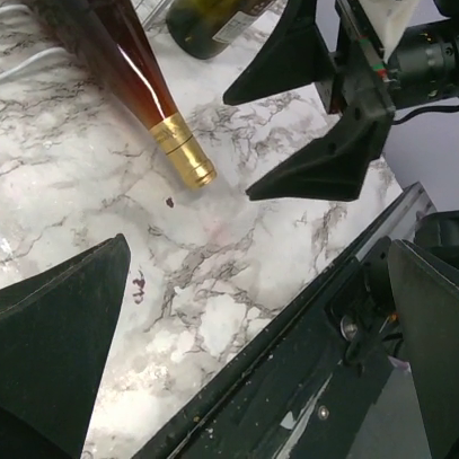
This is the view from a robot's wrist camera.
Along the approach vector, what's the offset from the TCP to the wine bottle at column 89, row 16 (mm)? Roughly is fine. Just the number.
234

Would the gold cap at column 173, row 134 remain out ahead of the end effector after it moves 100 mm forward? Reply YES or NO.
YES

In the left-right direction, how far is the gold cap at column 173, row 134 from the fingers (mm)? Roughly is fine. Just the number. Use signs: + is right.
-78

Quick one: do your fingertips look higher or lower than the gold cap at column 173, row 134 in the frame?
lower

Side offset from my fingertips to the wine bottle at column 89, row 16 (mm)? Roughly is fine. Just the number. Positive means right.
-135

